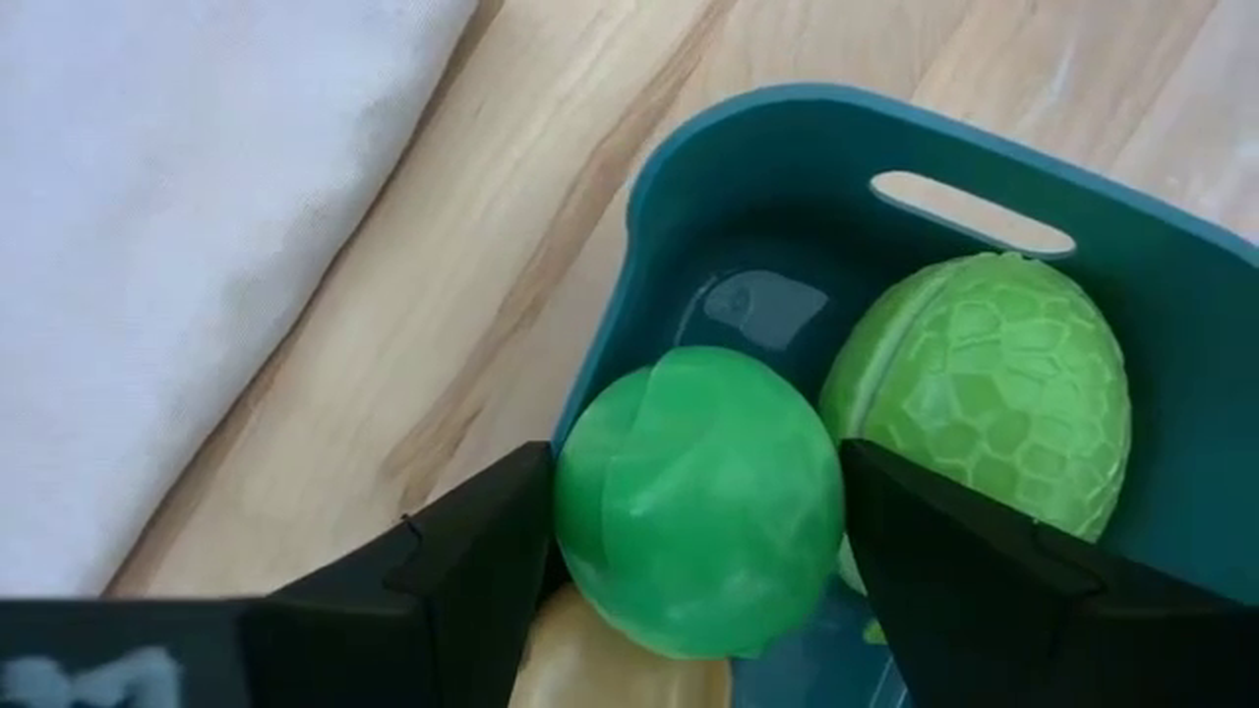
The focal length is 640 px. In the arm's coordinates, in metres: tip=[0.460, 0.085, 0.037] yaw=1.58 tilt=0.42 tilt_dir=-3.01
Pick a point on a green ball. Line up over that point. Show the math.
Green ball: pixel (697, 474)
Spot straight below the gripper: (692, 463)
Offset right in the picture ~ -0.001 m
Offset up in the picture ~ 0.002 m
Picture right, in the arm's axes = (cos(yaw), sin(yaw)) = (cos(1.58), sin(1.58)) = (-0.009, 1.000)
Picture up, in the arm's axes = (-sin(yaw), cos(yaw)) = (-1.000, -0.009)
Move = offset right * picture right + offset up * picture up = -0.001 * (-0.009, 1.000) + 0.002 * (-1.000, -0.009) = (-0.002, -0.001) m
New position = tip + move = (0.460, 0.085) + (-0.002, -0.001) = (0.458, 0.084) m
Distance to move = sqrt((-0.002)**2 + (-0.001)**2) = 0.002 m
Already lined up (within 0.02 m)? 0.002 < 0.02, so yes
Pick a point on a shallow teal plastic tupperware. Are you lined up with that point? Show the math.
Shallow teal plastic tupperware: pixel (772, 244)
Spot straight below the gripper: (692, 463)
Offset right in the picture ~ 0.017 m
Offset up in the picture ~ 0.043 m
Picture right, in the arm's axes = (cos(yaw), sin(yaw)) = (cos(1.58), sin(1.58)) = (-0.009, 1.000)
Picture up, in the arm's axes = (-sin(yaw), cos(yaw)) = (-1.000, -0.009)
Move = offset right * picture right + offset up * picture up = 0.017 * (-0.009, 1.000) + 0.043 * (-1.000, -0.009) = (-0.043, 0.017) m
New position = tip + move = (0.460, 0.085) + (-0.043, 0.017) = (0.417, 0.102) m
Distance to move = sqrt((-0.043)**2 + 0.017**2) = 0.046 m
Lined up (within 0.02 m)? 0.046 >= 0.02, so no
